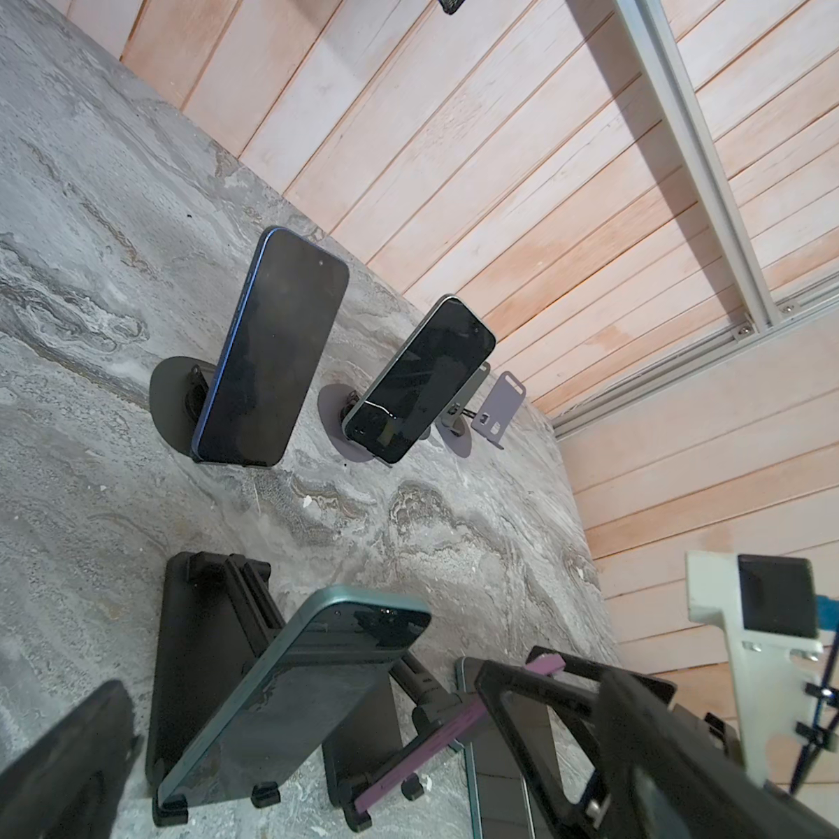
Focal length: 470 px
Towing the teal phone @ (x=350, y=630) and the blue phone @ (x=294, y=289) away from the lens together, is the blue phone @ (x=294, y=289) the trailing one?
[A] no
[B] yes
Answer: A
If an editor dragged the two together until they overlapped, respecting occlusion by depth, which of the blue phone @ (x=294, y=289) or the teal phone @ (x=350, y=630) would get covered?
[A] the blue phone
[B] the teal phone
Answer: A
